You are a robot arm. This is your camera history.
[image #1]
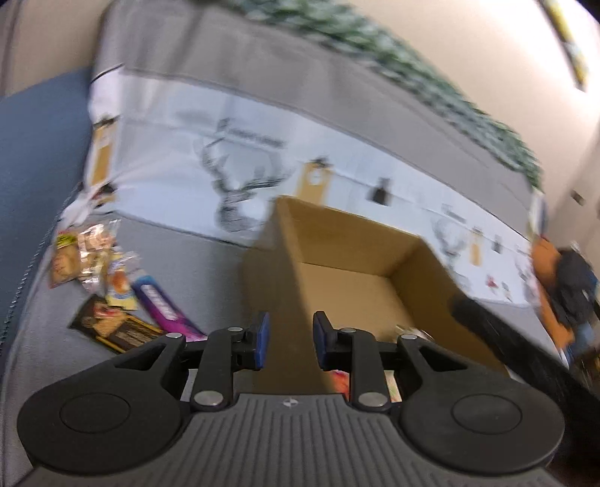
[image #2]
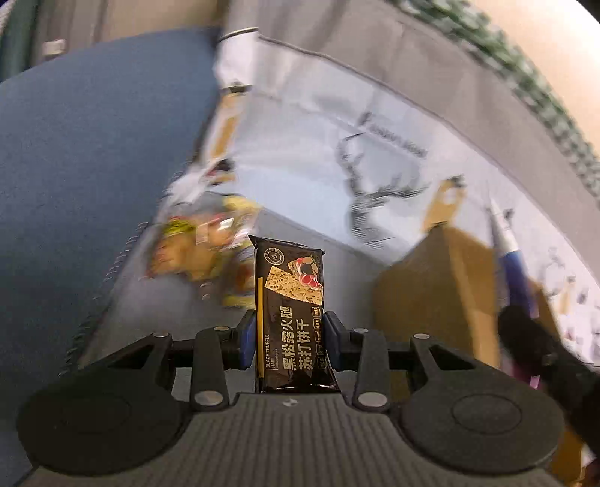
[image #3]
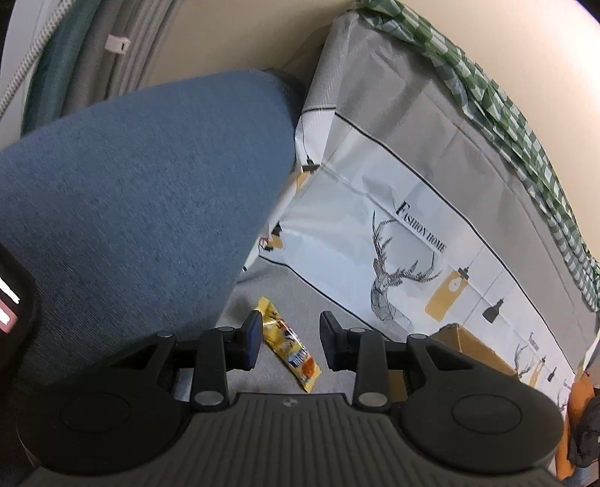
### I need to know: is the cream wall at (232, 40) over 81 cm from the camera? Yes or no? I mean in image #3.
no

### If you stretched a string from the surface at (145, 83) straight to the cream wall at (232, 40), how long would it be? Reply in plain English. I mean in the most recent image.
From the surface at (145, 83) to the cream wall at (232, 40) it is 28.4 cm.

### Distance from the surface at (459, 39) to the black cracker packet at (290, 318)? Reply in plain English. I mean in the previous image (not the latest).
The distance of the black cracker packet at (290, 318) from the surface at (459, 39) is about 52.7 cm.

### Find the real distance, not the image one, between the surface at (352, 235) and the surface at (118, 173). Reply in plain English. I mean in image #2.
The surface at (352, 235) and the surface at (118, 173) sit about 32.0 cm from each other.

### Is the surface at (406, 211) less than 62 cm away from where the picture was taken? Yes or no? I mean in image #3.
yes

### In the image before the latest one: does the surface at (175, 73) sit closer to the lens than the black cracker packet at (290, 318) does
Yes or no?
no

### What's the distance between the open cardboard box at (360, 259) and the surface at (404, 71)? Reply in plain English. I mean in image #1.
The surface at (404, 71) lies at a distance from the open cardboard box at (360, 259) of about 45.5 cm.

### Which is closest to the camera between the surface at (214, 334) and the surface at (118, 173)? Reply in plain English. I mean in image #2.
Of the surface at (214, 334) and the surface at (118, 173), the lower depth value goes to the surface at (214, 334).

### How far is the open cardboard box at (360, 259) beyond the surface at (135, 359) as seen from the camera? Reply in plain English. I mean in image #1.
From the camera, the open cardboard box at (360, 259) is more distant than the surface at (135, 359) by 38.0 cm.

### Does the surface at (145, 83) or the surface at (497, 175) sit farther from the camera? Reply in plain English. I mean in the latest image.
Of the surface at (145, 83) and the surface at (497, 175), the one farther from the camera is the surface at (145, 83).

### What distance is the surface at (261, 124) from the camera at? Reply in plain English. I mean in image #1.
The surface at (261, 124) sits 48.9 cm from the camera.

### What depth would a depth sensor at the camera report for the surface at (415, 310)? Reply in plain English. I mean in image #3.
The surface at (415, 310) lies at roughly 52.9 cm from the camera.

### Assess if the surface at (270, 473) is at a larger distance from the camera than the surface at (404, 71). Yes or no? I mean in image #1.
no

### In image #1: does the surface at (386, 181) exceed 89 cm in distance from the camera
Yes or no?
no

